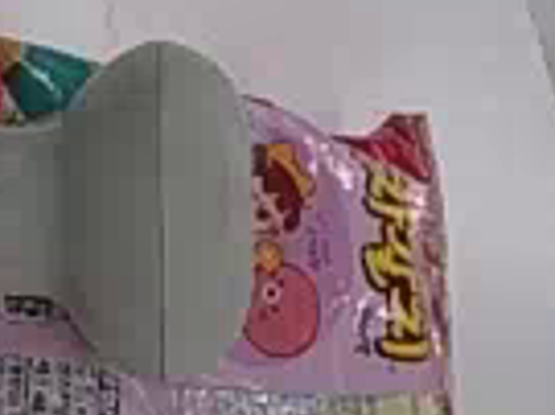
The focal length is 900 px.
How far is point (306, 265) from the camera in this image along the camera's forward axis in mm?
267

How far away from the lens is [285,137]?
10.83 inches

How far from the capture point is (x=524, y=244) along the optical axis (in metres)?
0.538

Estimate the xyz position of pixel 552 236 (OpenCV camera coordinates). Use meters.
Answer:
(0.162, 0.017, 0.577)

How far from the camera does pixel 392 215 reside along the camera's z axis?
0.295m

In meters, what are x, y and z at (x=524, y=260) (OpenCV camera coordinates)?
(0.134, 0.030, 0.531)

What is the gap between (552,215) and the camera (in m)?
0.587

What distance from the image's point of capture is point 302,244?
0.268 metres

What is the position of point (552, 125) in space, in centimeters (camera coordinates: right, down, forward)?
(18.1, -5.6, 64.2)

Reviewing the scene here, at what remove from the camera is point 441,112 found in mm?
509

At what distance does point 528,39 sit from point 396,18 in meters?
0.194

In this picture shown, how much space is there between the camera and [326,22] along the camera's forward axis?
0.442 metres

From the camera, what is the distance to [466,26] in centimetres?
58.0
